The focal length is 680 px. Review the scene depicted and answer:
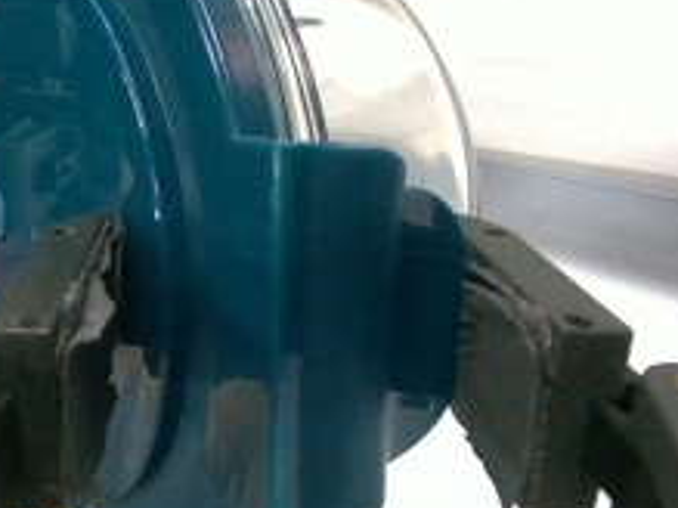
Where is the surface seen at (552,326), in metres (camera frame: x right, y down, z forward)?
(0.021, 0.007, 0.074)

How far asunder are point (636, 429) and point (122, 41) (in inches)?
2.96

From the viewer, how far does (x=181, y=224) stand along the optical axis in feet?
0.27

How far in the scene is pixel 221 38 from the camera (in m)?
0.07

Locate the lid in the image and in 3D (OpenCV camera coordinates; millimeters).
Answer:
[91, 57], at (-37, -30, 96)

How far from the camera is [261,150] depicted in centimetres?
6.6

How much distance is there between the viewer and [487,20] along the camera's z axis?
1.371ft

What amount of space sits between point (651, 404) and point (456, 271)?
2.6cm

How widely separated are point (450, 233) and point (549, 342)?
0.02m

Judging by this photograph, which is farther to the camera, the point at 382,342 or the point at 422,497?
the point at 422,497

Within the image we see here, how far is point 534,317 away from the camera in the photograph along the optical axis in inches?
3.02

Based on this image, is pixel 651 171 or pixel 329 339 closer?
pixel 329 339

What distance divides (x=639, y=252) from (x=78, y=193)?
0.788ft

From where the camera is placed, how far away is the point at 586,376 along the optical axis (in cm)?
7.4

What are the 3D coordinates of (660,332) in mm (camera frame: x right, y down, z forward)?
(112, 28, 264)

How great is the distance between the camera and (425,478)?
0.26 m

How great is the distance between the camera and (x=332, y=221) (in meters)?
0.07

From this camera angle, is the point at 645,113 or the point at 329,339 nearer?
the point at 329,339
